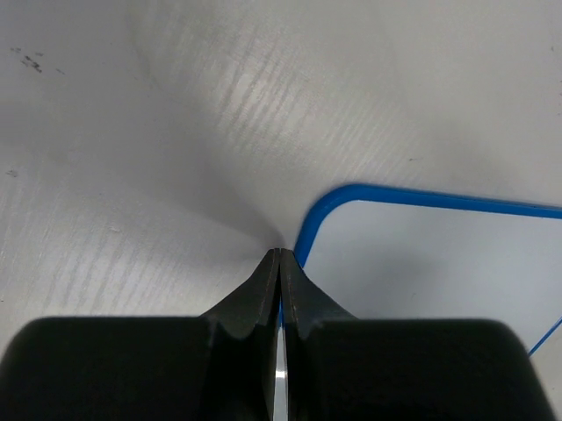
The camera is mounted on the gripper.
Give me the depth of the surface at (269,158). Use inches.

5.0

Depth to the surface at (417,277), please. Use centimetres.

19.8

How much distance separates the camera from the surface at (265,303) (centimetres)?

8.6

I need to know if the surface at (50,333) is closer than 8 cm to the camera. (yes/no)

yes

